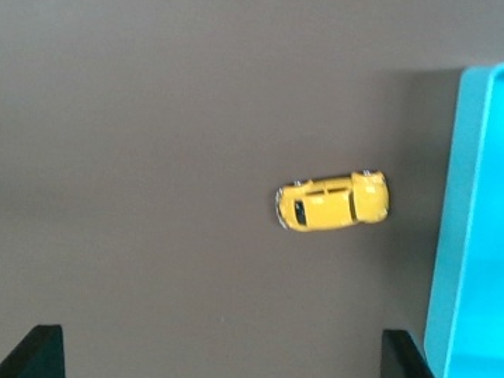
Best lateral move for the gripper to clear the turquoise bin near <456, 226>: left.
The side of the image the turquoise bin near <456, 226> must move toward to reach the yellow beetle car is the left.
